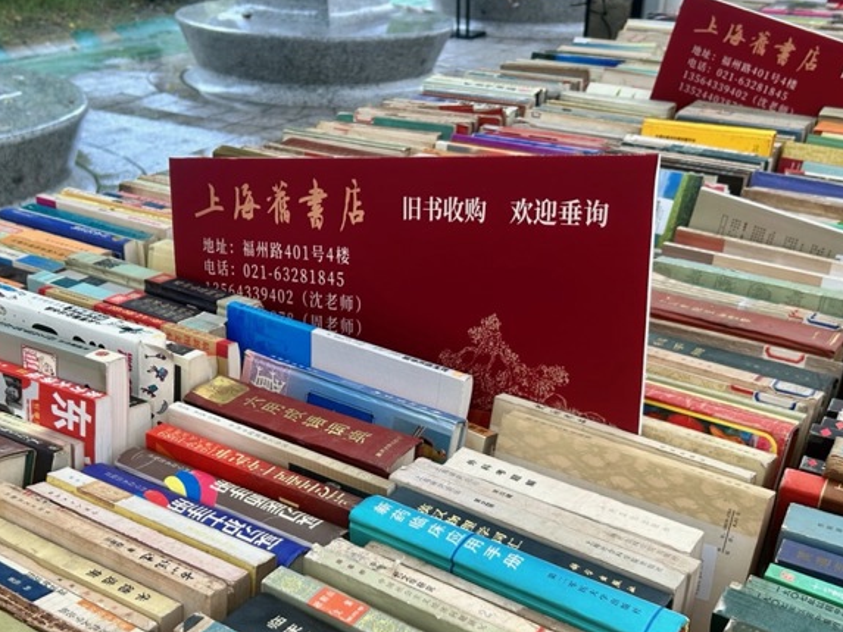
Q: Sanity check: how long is the red signboard @ 445,262 really? A rough figure will do.
A: 13 in
Q: For the red signboard @ 445,262 and the blue book @ 527,582, whose distance to the camera is larger?
A: the red signboard
Q: Distance of the blue book @ 527,582 relative to the red book @ 306,424? A rough figure will do.
A: 8 in
